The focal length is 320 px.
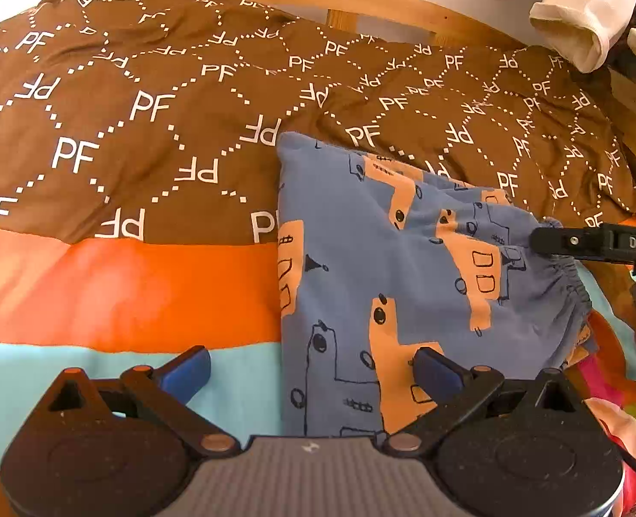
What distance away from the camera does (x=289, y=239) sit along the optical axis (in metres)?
0.17

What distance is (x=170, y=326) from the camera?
144 millimetres

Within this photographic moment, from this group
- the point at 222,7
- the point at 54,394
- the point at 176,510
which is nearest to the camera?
the point at 176,510

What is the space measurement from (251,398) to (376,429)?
0.06 m

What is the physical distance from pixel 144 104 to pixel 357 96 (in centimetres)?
20.9

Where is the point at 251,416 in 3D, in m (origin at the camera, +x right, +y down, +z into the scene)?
(-0.028, 0.067, 0.123)

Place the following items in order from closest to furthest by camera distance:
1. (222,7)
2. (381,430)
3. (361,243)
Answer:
(381,430) → (361,243) → (222,7)

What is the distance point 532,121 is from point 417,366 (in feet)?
1.28

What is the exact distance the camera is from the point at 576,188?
0.29 m

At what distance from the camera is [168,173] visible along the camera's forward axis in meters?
0.20

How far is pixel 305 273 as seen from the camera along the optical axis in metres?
0.16

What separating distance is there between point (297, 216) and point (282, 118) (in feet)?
0.42

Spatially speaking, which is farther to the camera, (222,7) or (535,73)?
(535,73)

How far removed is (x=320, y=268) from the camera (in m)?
0.16

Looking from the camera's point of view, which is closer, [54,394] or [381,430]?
[54,394]

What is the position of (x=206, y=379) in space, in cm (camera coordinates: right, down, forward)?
(-4.7, 5.1, 12.4)

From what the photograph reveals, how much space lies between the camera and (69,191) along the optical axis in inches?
5.91

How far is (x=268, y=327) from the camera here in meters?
0.16

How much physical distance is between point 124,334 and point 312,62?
361mm

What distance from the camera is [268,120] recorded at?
24.9 cm

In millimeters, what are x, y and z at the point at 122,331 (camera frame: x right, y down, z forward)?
(-94, 35, 132)

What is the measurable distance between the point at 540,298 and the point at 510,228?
0.190 ft

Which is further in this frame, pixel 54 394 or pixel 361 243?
pixel 361 243
